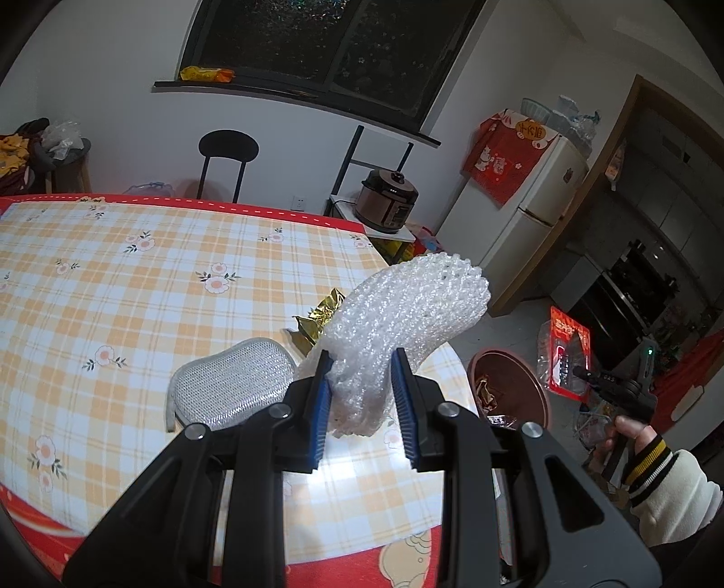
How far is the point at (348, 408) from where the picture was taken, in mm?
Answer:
113 mm
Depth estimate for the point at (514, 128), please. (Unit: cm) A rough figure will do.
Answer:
126 cm
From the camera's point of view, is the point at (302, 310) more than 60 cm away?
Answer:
no
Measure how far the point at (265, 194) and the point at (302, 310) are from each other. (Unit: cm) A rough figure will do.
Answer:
119 cm
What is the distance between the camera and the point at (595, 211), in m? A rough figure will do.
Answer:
2.52 m
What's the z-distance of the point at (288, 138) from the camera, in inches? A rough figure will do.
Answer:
47 in
